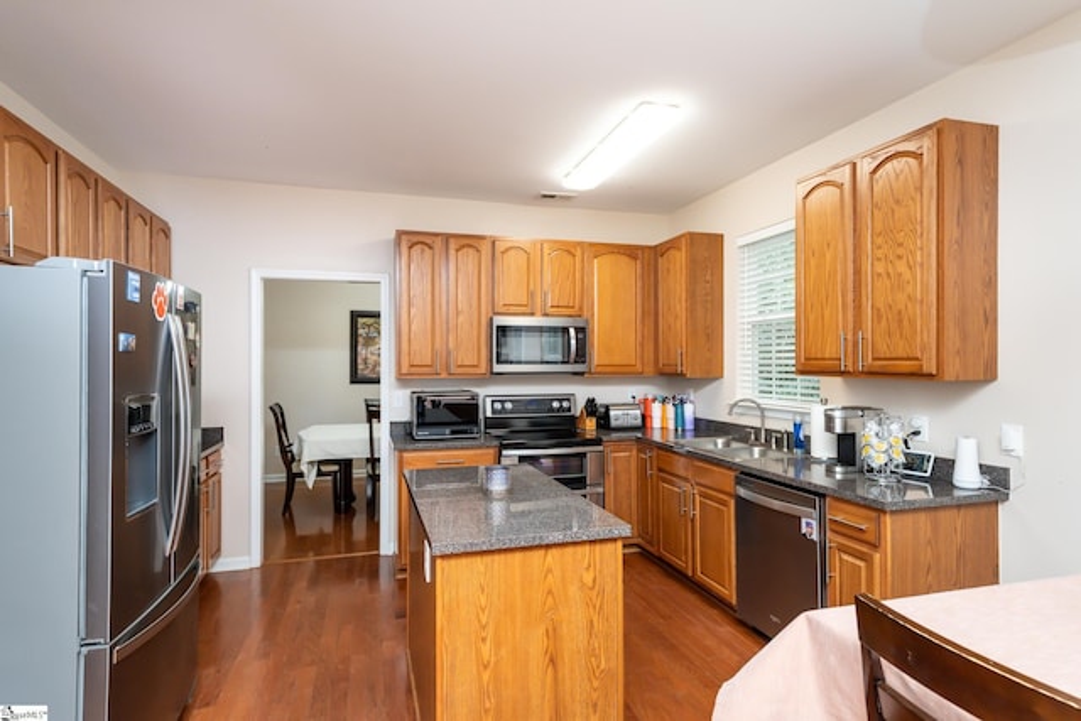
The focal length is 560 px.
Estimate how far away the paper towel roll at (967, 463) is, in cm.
232.8
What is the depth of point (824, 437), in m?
2.986
